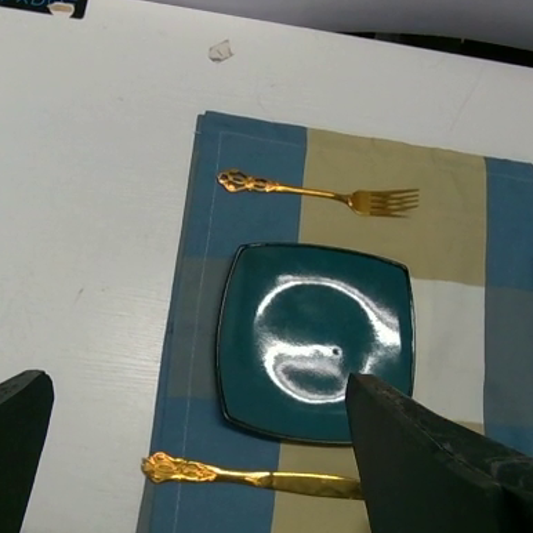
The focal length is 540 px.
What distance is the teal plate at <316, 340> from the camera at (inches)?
19.6
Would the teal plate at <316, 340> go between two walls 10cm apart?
No
